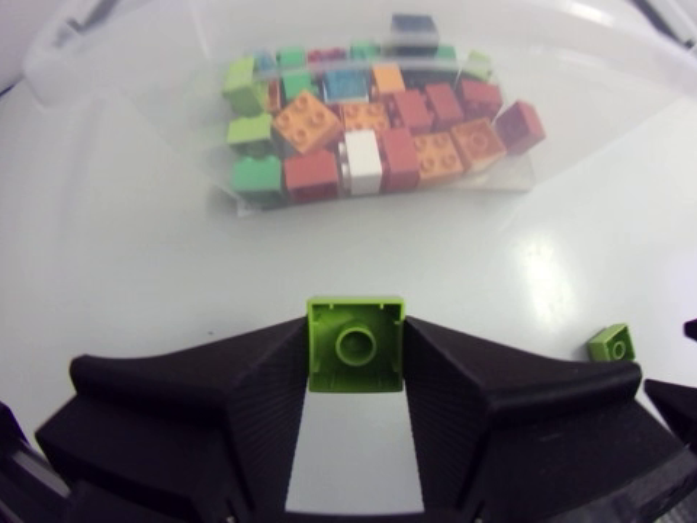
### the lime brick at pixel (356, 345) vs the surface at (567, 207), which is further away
surface at (567, 207)

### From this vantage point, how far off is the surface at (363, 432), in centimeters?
19.0

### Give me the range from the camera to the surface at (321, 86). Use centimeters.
9.9

